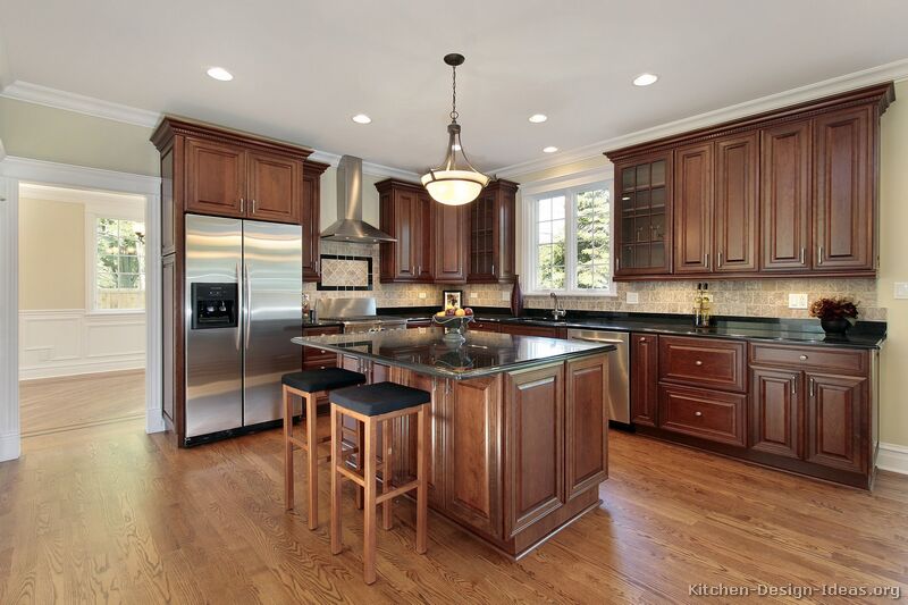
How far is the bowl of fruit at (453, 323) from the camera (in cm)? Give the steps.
Opposite edges: (432, 318), (474, 318)
Physical size ≈ 25.0 cm
Size in pixels = 474 - 432 = 42 px
Focal length ≈ 450 px
Distance = focal length × physical size / size in pixels = 450 × 25.0 / 42 = 267.9 cm
